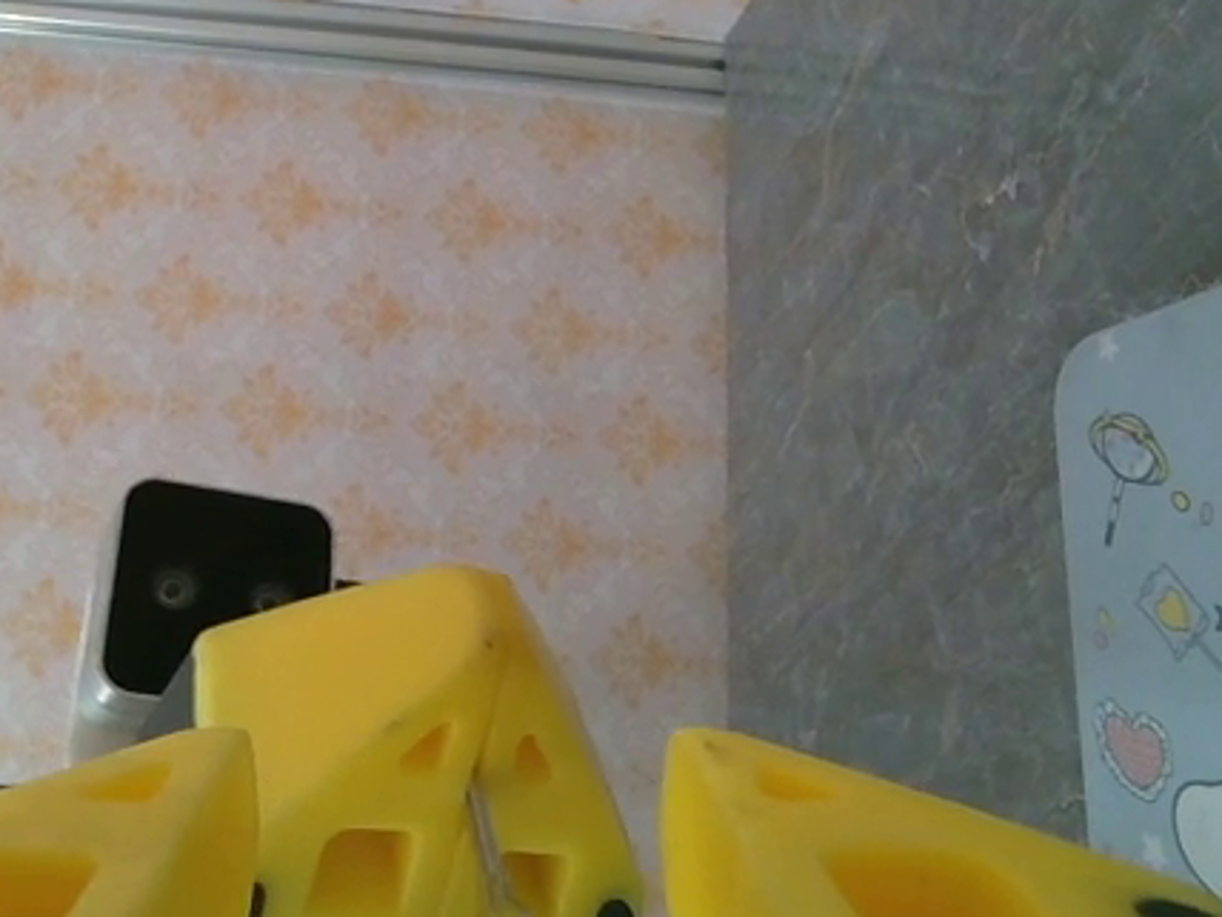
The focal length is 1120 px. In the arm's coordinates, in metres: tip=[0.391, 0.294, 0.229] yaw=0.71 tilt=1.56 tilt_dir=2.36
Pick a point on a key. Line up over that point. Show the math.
Key: at (483, 844)
Spot straight below the gripper: right of the picture
Offset right in the picture ≈ -0.023 m
Offset up in the picture ≈ 0.010 m
Picture right, in the arm's axes = (cos(yaw), sin(yaw)) = (cos(0.71), sin(0.71)) = (0.758, 0.652)
Picture up, in the arm's axes = (-sin(yaw), cos(yaw)) = (-0.652, 0.758)
Move = offset right * picture right + offset up * picture up = -0.023 * (0.758, 0.652) + 0.010 * (-0.652, 0.758) = (-0.024, -0.007) m
New position = tip + move = (0.391, 0.294) + (-0.024, -0.007) = (0.367, 0.287) m
Length of the move = sqrt((-0.024)^2 + (-0.007)^2) = 0.025 m
Already lined up (within 0.02 m)? 0.025 >= 0.02, so no
